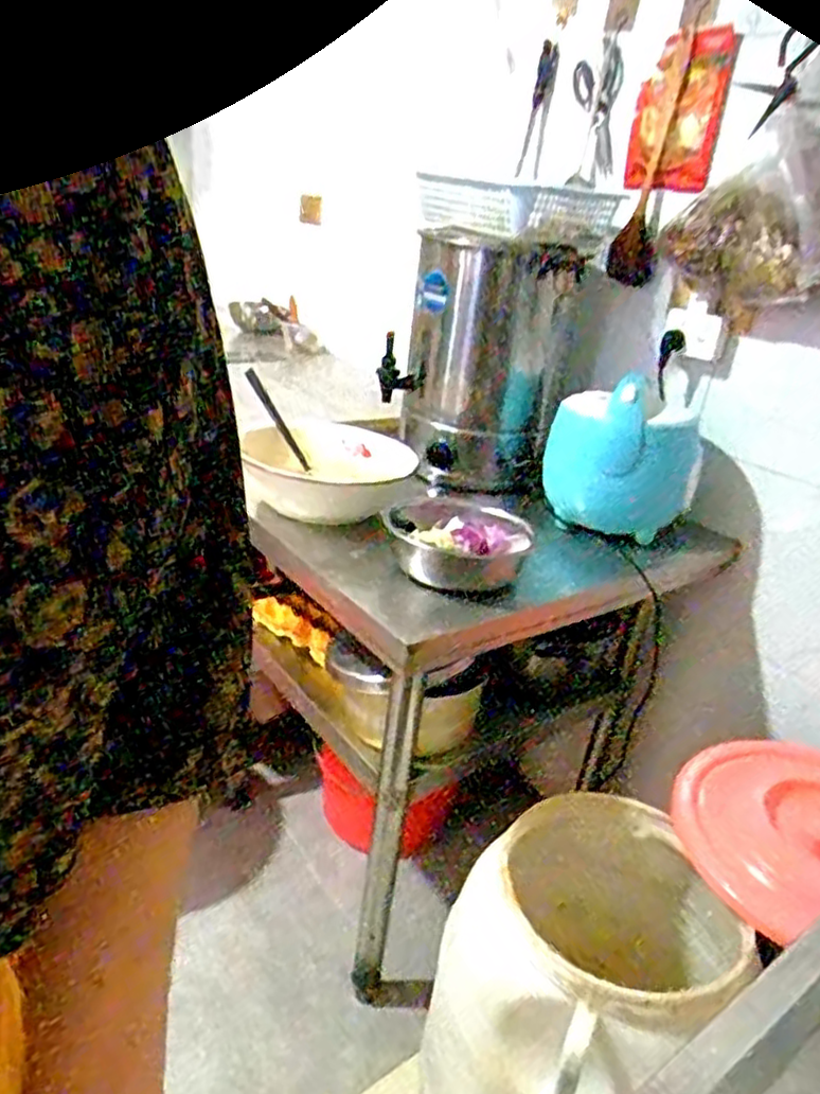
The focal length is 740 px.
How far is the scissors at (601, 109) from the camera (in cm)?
120.8
